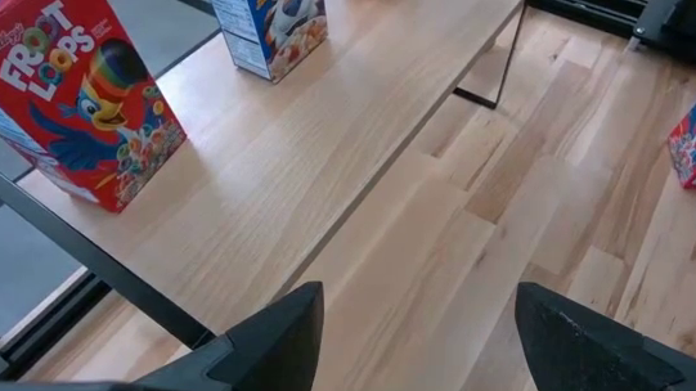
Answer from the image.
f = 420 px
Question: To be placed on the red box at (68, 99), does the blue cereal box at (274, 25) have to go down or up in the frame?
Answer: down

Question: As pictured, is the blue cereal box at (274, 25) to the right or the left of the gripper fingers?
Answer: left

Question: Could you check whether the red box at (68, 99) is right or left of the gripper in this image?
Answer: left

